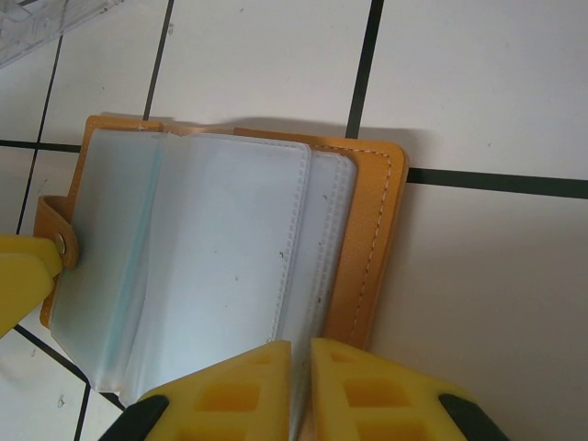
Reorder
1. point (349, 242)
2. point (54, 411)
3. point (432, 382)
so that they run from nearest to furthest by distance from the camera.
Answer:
point (432, 382) < point (349, 242) < point (54, 411)

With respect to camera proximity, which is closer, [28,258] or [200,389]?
[200,389]

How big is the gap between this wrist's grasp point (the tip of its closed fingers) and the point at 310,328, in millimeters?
8

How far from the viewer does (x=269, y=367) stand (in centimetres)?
7.4

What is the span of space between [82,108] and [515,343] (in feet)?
0.695

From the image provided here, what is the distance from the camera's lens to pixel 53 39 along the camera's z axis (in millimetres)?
218

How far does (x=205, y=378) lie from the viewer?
0.230 ft

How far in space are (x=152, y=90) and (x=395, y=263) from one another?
12.9 centimetres

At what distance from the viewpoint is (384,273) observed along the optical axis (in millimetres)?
93

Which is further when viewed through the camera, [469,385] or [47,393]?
[47,393]

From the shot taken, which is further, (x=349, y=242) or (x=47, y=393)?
(x=47, y=393)

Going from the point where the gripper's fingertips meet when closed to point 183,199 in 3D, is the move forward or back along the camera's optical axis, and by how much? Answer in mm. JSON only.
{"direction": "forward", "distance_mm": 22}

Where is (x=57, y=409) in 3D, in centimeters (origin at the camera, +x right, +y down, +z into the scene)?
(-10.8, 8.5, 16.4)

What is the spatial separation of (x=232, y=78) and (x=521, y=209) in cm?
10.3

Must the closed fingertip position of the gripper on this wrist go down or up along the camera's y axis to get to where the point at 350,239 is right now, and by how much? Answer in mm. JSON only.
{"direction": "up", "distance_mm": 31}

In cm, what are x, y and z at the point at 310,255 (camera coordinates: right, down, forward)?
(0.4, 0.8, 9.2)

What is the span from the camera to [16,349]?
19.2cm

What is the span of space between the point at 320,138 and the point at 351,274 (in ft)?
0.129

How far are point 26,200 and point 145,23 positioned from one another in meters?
0.125

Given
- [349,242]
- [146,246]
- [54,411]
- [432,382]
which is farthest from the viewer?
[54,411]

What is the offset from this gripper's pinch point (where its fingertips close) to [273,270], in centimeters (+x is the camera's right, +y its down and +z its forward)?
(-0.7, -2.2, 0.2)

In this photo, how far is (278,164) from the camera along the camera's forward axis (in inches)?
3.77

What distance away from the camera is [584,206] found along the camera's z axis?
0.242 feet

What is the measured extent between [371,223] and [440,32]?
5.4 cm

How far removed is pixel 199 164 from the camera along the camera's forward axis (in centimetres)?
11.2

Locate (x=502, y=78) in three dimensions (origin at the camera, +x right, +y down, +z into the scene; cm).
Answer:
(4.9, -3.5, 8.5)

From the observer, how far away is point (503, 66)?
0.280 ft
